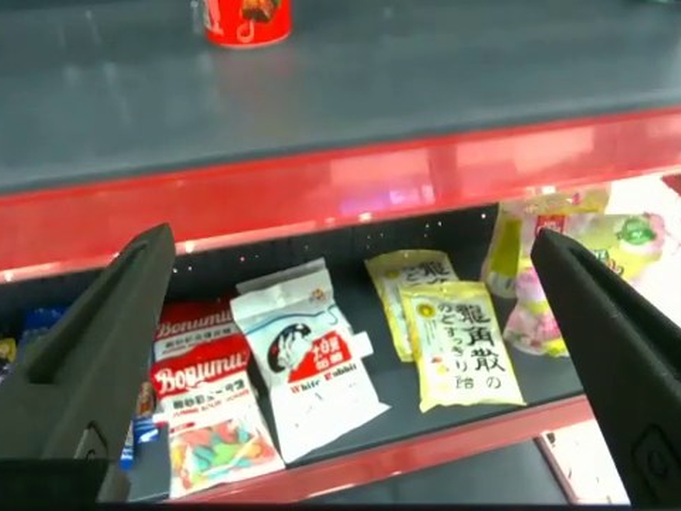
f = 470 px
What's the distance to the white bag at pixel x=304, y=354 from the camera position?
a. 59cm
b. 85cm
a
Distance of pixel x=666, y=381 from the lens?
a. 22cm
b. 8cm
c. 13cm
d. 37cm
b
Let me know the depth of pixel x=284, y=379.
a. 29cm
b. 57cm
b
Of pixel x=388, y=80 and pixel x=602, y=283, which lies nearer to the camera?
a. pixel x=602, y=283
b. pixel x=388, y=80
a
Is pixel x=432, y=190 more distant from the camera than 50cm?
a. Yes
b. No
b
